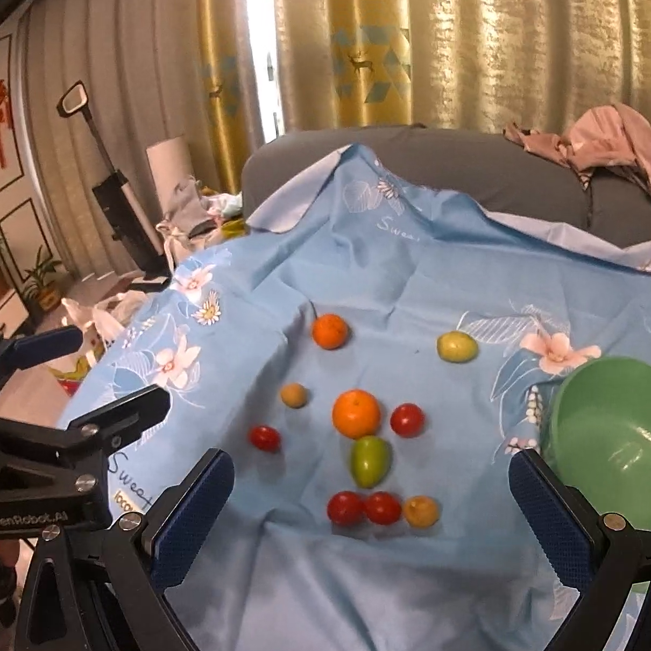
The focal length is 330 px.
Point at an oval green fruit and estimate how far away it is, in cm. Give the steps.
Pixel: (372, 453)
Edge pixels: (350, 462), (390, 462)
Apparent span = 390 − 350 = 40 px
Physical span ≈ 3.4 cm
Depth = focal length × physical span ÷ apparent span = 330 × 3.4 ÷ 40 = 28.1 cm
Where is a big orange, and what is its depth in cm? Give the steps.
Pixel: (354, 409)
Edge pixels: (332, 420), (379, 407)
Apparent span = √((379 − 332)² + (420 − 407)²) = 49 px
Physical span ≈ 4.4 cm
Depth = focal length × physical span ÷ apparent span = 330 × 4.4 ÷ 49 = 29.6 cm
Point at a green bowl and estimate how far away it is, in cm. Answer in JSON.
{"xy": [629, 436], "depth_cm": 26.4}
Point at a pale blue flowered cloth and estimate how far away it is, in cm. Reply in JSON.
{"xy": [285, 599], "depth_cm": 19.2}
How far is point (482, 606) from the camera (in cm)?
17.8
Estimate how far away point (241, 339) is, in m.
0.411
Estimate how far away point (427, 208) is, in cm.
55.9
